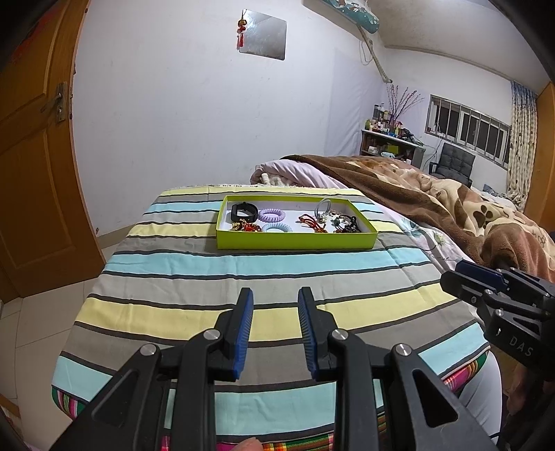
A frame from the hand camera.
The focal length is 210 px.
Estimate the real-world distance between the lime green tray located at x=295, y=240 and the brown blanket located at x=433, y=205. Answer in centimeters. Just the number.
73.5

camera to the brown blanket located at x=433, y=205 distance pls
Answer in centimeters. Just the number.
69.5

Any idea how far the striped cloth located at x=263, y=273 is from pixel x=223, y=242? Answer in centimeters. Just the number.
8.3

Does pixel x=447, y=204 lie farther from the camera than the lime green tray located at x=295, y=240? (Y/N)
Y

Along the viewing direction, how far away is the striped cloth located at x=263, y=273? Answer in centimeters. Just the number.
29.5

